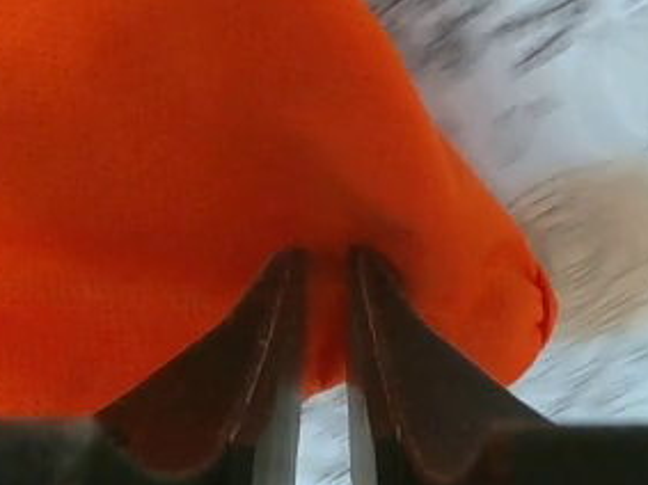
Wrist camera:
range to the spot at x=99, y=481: 0.043 metres
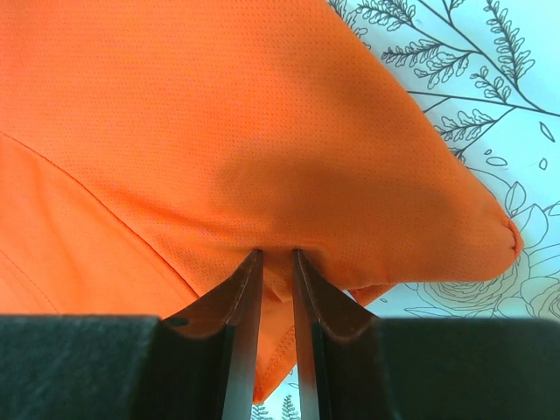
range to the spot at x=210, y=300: 0.090 metres
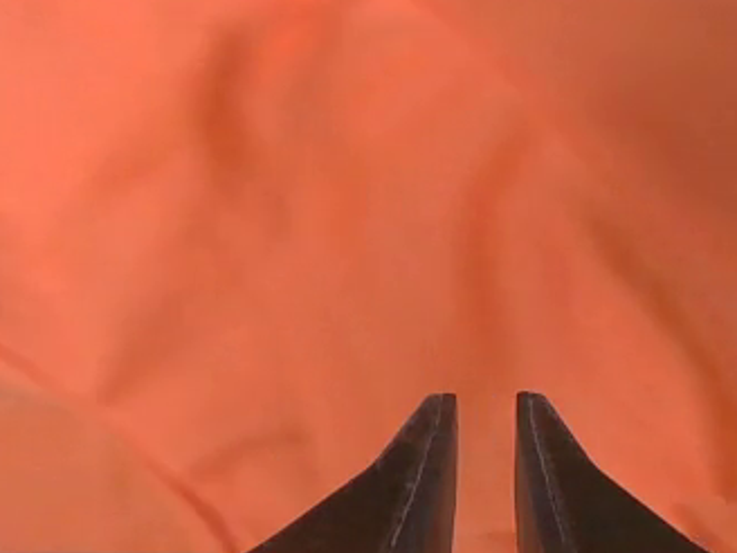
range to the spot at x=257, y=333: 0.251 metres
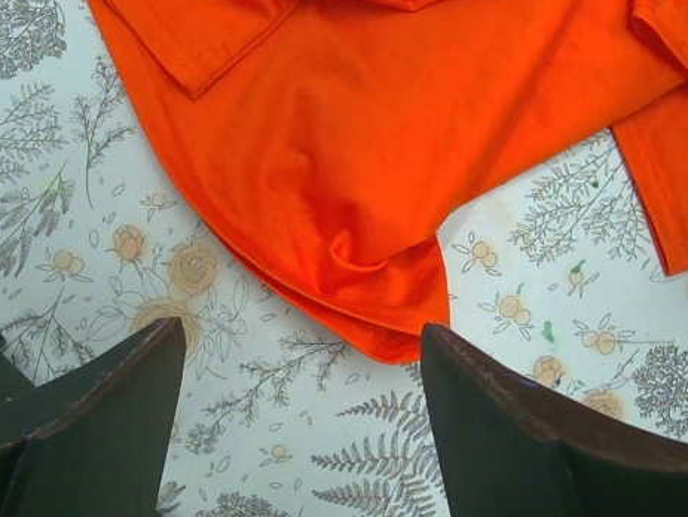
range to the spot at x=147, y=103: 0.323 metres
